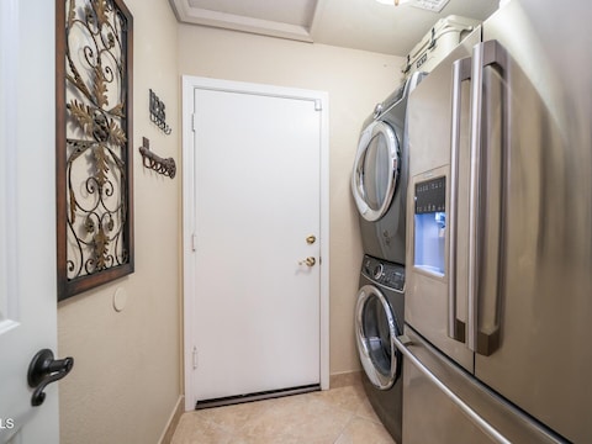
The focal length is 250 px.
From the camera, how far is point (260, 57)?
182cm

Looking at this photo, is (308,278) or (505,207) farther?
(308,278)

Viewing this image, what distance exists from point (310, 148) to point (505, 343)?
158 centimetres

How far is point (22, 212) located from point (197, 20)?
1.72 metres

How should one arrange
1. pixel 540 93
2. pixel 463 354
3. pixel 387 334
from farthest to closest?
pixel 387 334, pixel 463 354, pixel 540 93

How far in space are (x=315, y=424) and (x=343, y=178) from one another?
1.62 meters

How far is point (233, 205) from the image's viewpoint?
5.98ft

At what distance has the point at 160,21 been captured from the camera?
1496 mm

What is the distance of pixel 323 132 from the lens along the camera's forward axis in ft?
6.04

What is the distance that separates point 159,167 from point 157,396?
46.0 inches

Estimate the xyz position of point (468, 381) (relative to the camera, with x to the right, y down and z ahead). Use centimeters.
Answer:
(52, 48, 69)

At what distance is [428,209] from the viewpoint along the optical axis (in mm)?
891

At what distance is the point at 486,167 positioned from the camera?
0.59 m

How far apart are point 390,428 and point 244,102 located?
7.16 ft

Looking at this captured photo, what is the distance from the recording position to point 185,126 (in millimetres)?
1780

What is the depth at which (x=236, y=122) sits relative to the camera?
71.3 inches

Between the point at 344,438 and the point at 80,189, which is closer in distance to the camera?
the point at 80,189

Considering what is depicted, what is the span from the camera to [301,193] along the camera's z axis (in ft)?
6.06

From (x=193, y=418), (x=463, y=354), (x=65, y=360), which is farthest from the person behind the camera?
(x=193, y=418)

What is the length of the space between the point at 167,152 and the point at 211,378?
58.4 inches

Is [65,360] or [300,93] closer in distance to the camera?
[65,360]

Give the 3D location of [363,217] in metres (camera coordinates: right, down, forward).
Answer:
(0.48, -0.03, 1.65)

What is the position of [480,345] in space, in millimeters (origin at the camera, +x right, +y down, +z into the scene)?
(495, 328, 603)
